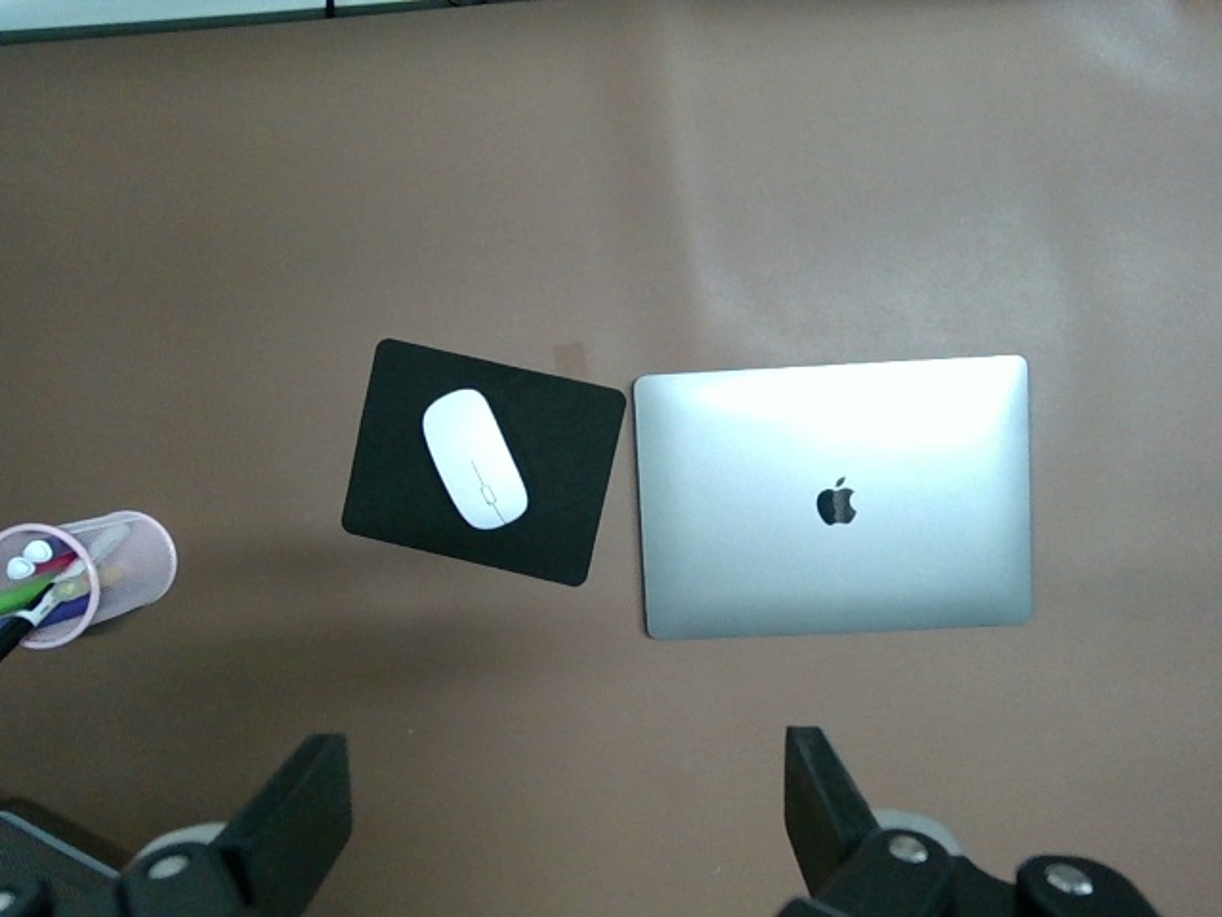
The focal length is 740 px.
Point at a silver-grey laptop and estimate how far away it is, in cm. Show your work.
Location: (821, 497)
Opposite edges: (640, 507), (1027, 489)
Size in the image = sqrt((1027 - 640)^2 + (507 - 489)^2) = 387 px
Physical size: about 30.2 cm
Distance from the camera = focal length * physical size / size in the image = 740 * 30.2 / 387 = 57.7 cm
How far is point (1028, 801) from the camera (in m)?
0.595
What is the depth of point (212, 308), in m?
0.601
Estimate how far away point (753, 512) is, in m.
0.583
